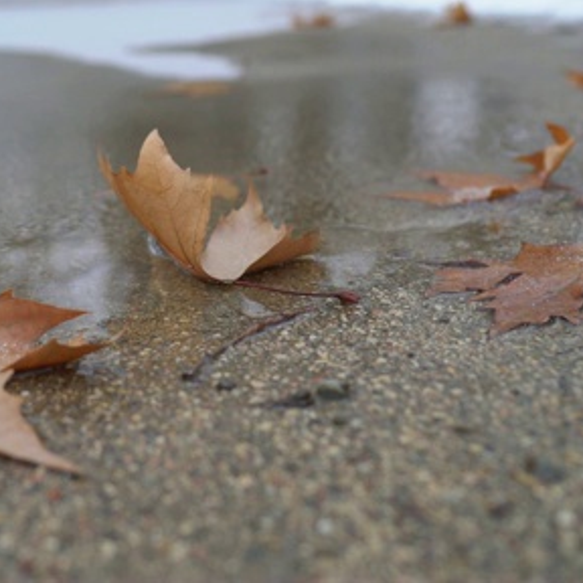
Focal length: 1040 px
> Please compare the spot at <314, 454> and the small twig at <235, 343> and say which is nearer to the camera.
That's the spot at <314, 454>.
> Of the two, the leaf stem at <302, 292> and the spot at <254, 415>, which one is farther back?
The farther one is the leaf stem at <302, 292>.
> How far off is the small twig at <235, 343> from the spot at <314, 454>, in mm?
80 millimetres
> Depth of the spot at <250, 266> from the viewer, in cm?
It's 46.5 centimetres away.
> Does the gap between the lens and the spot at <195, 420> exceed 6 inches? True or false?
True
